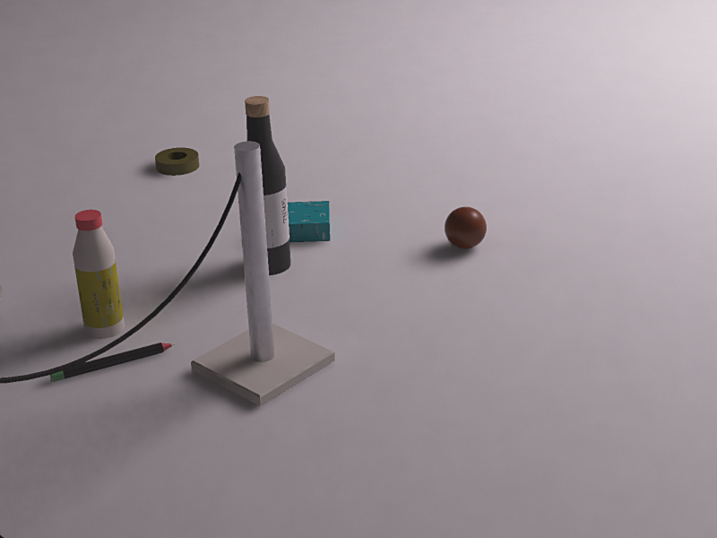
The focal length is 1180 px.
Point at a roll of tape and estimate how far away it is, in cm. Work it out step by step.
Pixel: (177, 161)
Edges: (156, 163), (198, 159)
Size in the image = √((198 - 156)² + (163 - 159)²) = 42 px
Real size ≈ 6.5 cm
Depth = focal length · real size / size in the image = 1180 · 6.5 / 42 = 182.6 cm
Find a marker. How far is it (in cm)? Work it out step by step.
Pixel: (111, 360)
Edges: (50, 377), (174, 344)
Size in the image = √((174 - 50)² + (377 - 344)²) = 128 px
Real size ≈ 14.6 cm
Depth = focal length · real size / size in the image = 1180 · 14.6 / 128 = 134.6 cm
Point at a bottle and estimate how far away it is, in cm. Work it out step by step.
Pixel: (97, 277)
Edges: (86, 209), (106, 337)
Size in the image = √((106 - 86)² + (337 - 209)²) = 130 px
Real size ≈ 15.8 cm
Depth = focal length · real size / size in the image = 1180 · 15.8 / 130 = 143.4 cm
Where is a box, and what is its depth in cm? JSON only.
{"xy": [308, 221], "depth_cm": 161.9}
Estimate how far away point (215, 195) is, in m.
1.77
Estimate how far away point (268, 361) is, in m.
1.33
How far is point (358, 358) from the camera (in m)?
1.36
